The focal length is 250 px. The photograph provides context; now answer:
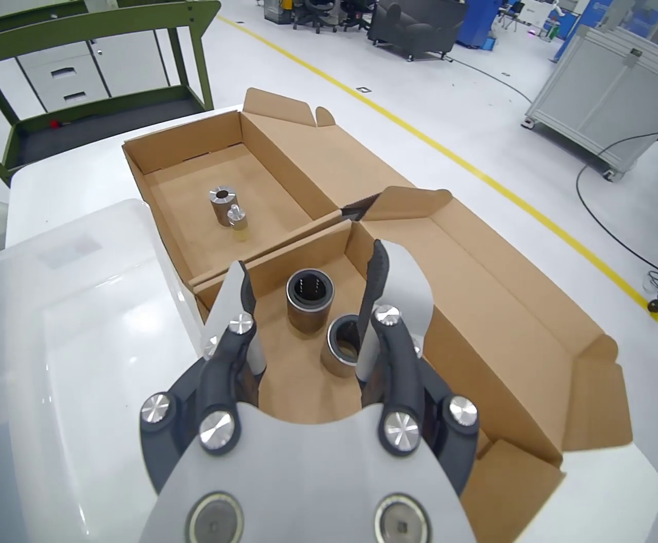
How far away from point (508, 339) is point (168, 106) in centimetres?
129.4

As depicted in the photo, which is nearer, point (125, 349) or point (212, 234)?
point (125, 349)

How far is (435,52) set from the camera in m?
3.068

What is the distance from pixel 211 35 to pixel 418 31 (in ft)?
8.056

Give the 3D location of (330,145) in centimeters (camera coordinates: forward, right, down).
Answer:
(53.0, 1.8, -25.4)

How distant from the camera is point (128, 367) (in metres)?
0.275

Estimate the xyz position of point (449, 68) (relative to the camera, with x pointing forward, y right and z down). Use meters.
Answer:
(3.049, 1.674, -2.535)

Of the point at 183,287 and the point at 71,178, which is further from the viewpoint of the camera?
the point at 71,178

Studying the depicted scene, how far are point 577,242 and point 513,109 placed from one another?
195.1 cm

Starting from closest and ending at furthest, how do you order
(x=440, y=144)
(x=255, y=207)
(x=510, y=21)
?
(x=255, y=207) → (x=440, y=144) → (x=510, y=21)

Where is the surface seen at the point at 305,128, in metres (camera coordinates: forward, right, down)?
(0.550, -0.038, -0.303)

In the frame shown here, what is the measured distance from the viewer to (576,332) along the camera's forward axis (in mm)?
341

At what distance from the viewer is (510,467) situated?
211 mm

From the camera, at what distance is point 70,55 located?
1.195 meters

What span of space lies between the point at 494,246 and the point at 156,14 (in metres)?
0.955

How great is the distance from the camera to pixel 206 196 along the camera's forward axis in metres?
0.425

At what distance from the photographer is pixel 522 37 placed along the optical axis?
206.90 inches

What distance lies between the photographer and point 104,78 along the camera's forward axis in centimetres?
136.3

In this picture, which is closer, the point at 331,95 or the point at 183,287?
the point at 183,287

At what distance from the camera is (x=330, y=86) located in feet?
7.153

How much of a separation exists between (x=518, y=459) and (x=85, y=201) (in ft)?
2.263

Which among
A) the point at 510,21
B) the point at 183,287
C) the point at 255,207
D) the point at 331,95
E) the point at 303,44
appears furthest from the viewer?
the point at 510,21

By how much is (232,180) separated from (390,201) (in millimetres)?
288
